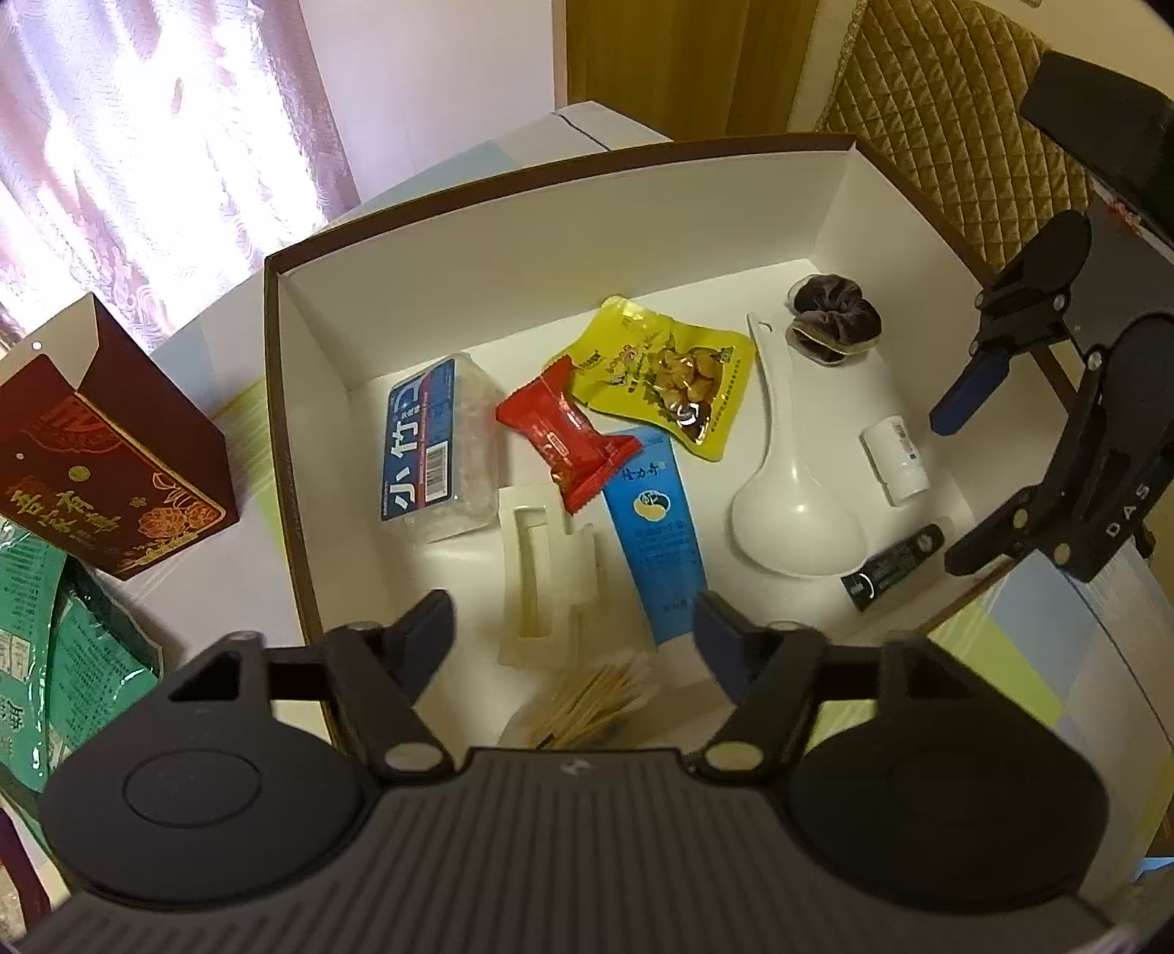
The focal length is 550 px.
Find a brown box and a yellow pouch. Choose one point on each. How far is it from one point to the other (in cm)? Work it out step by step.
Brown box: at (111, 465), depth ≈ 18.5 cm
Yellow pouch: at (642, 365), depth ≈ 29.9 cm
Offset across the image ≈ 25.7 cm
Depth offset = 29.9 − 18.5 = 11.4 cm
Distance = √(offset across the image² + depth offset²) = √(25.7² + 11.4²) = 28.1 cm
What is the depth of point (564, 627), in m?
0.232
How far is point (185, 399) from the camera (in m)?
0.254
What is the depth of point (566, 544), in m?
0.246
